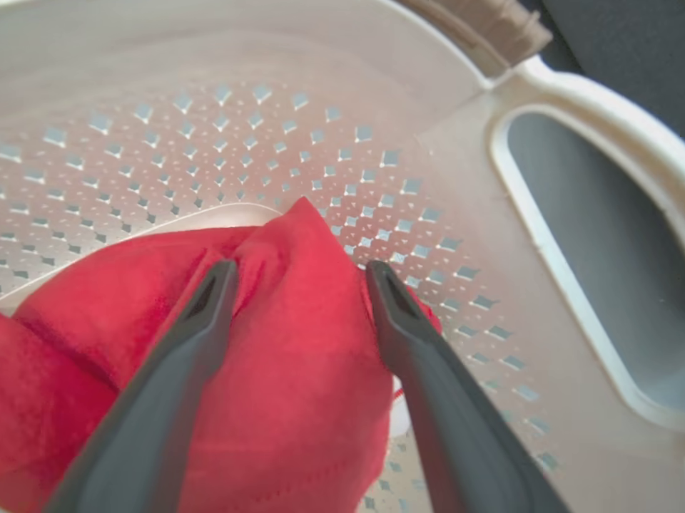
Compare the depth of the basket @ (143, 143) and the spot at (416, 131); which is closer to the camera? the spot at (416, 131)
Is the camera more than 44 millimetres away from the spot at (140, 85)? yes
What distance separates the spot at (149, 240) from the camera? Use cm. 15.7 centimetres
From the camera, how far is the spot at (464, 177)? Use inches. 3.6 inches
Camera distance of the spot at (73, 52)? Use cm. 7.3 centimetres
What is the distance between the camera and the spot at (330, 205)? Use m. 0.138 metres
